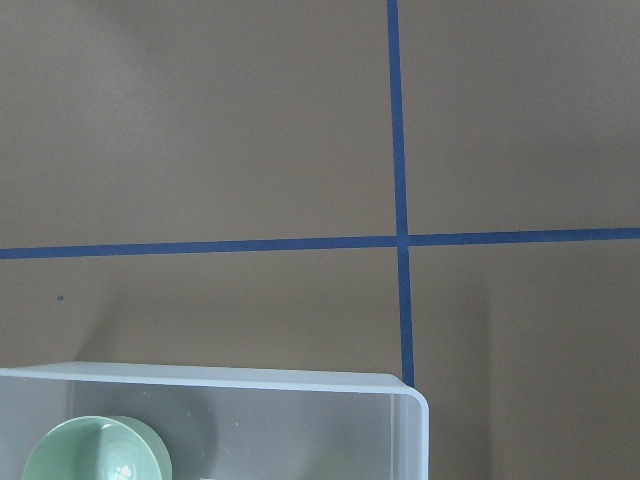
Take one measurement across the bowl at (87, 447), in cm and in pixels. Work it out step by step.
True span: about 10.4 cm
Opposite edges: (35, 448), (165, 448)
Span in the image = 165 - 35 = 130 px
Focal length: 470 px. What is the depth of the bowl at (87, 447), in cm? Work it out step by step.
Distance = focal length * true span / span in the image = 470 * 10.4 / 130 = 37.6 cm
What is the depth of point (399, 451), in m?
0.389
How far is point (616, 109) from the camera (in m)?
0.407
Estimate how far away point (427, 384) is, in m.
0.398
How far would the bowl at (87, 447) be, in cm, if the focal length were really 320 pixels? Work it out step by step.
Distance = focal length * true span / span in the image = 320 * 10.4 / 130 = 25.6 cm
